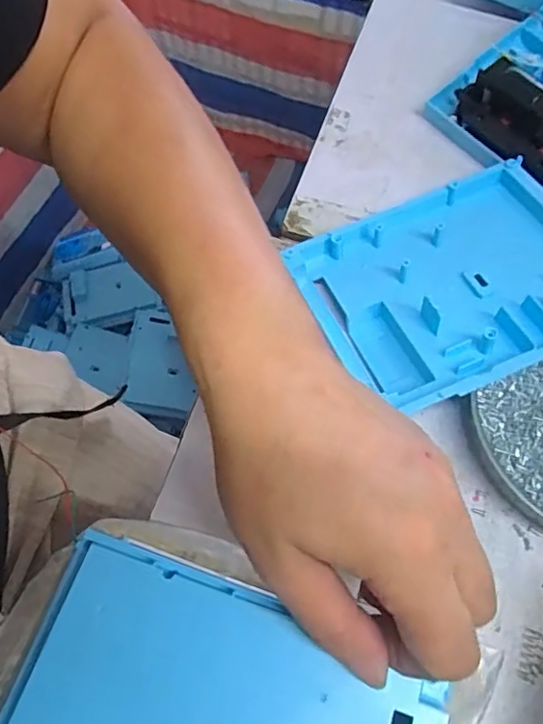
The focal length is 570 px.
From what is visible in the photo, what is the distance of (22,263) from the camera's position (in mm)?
1082

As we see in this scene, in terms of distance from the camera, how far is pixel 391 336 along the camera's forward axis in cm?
33.1

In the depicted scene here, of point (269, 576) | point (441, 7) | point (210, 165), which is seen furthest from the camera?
point (441, 7)

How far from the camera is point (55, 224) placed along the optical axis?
1119mm

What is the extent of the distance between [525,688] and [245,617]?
0.140 meters

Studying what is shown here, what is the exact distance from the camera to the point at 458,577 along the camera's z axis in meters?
0.187

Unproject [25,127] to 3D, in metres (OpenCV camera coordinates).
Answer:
(-0.121, -0.115, 0.284)

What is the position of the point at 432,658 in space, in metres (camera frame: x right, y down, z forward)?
(0.050, 0.094, 0.178)

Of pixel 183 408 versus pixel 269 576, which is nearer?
pixel 269 576

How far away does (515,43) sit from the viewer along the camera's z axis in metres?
0.403

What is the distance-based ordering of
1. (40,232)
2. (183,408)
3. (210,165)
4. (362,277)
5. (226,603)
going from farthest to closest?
1. (40,232)
2. (183,408)
3. (362,277)
4. (210,165)
5. (226,603)

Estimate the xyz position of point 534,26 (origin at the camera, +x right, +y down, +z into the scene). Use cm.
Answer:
(18.1, -23.0, 40.2)

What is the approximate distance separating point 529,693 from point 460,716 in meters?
0.051

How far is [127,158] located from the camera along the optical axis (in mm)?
258

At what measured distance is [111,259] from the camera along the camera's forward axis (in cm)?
99.9

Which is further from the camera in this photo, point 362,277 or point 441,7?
point 441,7

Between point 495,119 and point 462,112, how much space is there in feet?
0.083

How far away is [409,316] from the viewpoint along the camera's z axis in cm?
32.2

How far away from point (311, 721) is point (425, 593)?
0.074m

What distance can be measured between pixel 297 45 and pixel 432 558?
1.052 meters

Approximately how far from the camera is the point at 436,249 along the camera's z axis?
13.64 inches

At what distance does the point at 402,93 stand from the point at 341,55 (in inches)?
26.78

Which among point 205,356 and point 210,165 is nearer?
point 205,356
